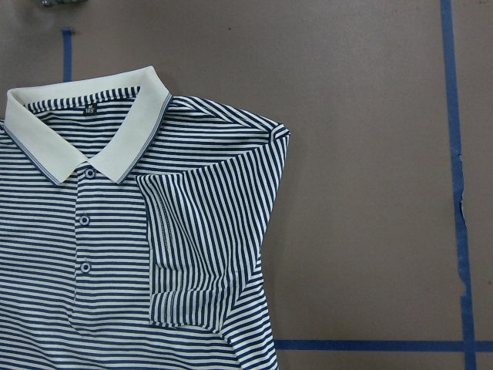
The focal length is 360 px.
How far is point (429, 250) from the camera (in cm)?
33.5
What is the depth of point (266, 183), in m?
0.347
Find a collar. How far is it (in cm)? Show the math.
Location: (51, 153)
Edge pixels: (17, 143), (160, 120)
Span in the image = sqrt((160 - 17)^2 + (143 - 120)^2) = 145 px
Real span ≈ 16.2 cm
Distance from the camera = focal length * real span / span in the image = 360 * 16.2 / 145 = 40.2 cm
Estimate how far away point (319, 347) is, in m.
0.342
